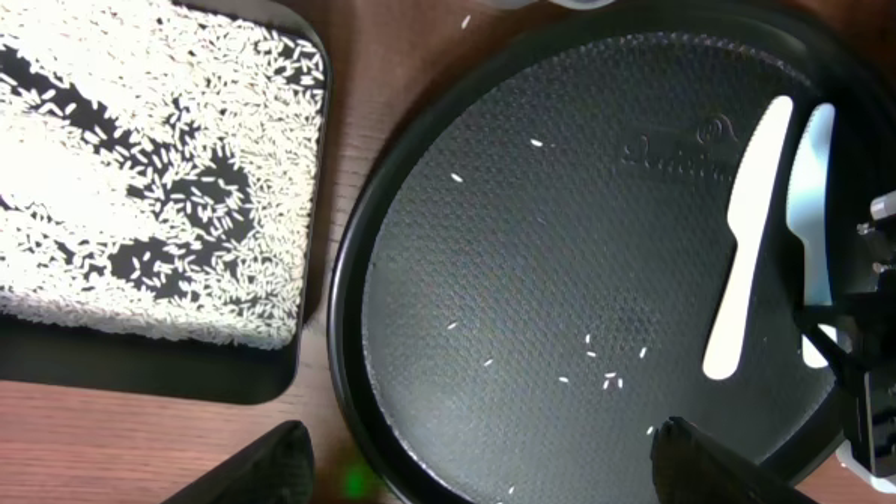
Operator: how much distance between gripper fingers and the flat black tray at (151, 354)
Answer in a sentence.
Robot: I'd put it at 24.1cm.
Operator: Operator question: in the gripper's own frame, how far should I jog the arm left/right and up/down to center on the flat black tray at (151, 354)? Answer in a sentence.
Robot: Move the gripper 17.7cm to the left and 8.1cm down.
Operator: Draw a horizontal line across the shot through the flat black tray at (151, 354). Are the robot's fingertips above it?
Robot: No.
